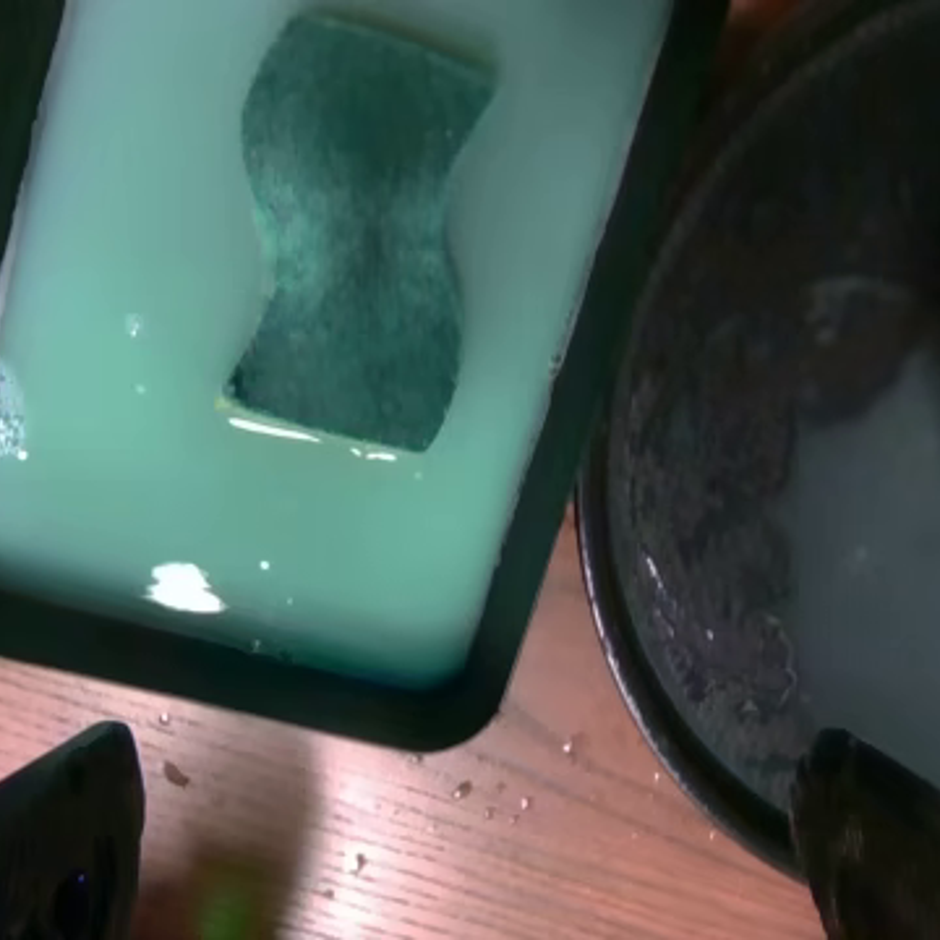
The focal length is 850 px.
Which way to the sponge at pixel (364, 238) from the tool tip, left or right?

Left

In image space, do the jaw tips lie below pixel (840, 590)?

Yes

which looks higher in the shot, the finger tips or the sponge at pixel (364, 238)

The sponge at pixel (364, 238)

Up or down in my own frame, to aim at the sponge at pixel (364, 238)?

Up

